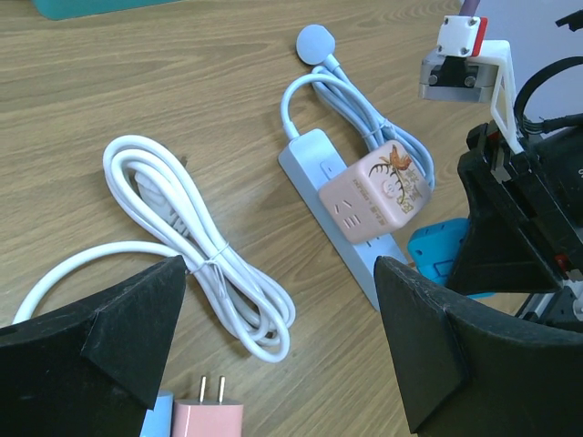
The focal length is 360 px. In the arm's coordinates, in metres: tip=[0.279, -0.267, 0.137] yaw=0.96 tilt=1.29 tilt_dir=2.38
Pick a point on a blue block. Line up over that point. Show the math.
Blue block: pixel (434, 245)
Going straight down, the gripper lands at: (209, 300)
Error right in the picture ≈ 0.151 m
Error up in the picture ≈ 0.042 m
Picture right, in the arm's axes = (cos(yaw), sin(yaw)) = (cos(0.96), sin(0.96)) = (0.574, 0.819)
Picture up, in the arm's axes = (-sin(yaw), cos(yaw)) = (-0.819, 0.574)
Move = error right × picture right + error up × picture up = 0.151 × (0.574, 0.819) + 0.042 × (-0.819, 0.574) = (0.052, 0.148) m
Target = tip + move = (0.279, -0.267) + (0.052, 0.148) = (0.331, -0.119) m
Length of the move = √(0.052² + 0.148²) = 0.157 m
Lined up before the move (within 0.02 m)? 0.157 ≥ 0.02, so no
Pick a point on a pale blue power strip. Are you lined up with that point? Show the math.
Pale blue power strip: pixel (311, 161)
Going straight down, the gripper lands at: (209, 300)
Error right in the picture ≈ 0.073 m
Error up in the picture ≈ 0.119 m
Picture right, in the arm's axes = (cos(yaw), sin(yaw)) = (cos(0.96), sin(0.96)) = (0.574, 0.819)
Picture up, in the arm's axes = (-sin(yaw), cos(yaw)) = (-0.819, 0.574)
Move = error right × picture right + error up × picture up = 0.073 × (0.574, 0.819) + 0.119 × (-0.819, 0.574) = (-0.056, 0.128) m
Target = tip + move = (0.279, -0.267) + (-0.056, 0.128) = (0.223, -0.139) m
Length of the move = √((-0.056)² + 0.128²) = 0.140 m
Lined up (within 0.02 m)? 0.140 ≥ 0.02, so no
